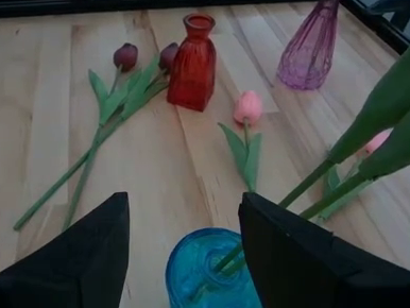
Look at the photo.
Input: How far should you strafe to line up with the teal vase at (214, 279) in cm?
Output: Right 2.6 cm.
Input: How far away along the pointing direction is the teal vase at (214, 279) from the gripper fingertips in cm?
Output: 7.6 cm.
